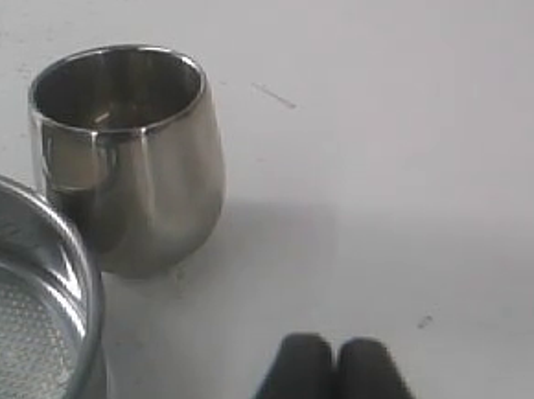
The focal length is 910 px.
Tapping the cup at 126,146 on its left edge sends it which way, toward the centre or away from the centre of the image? Toward the centre.
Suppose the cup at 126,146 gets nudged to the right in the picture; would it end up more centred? Yes.
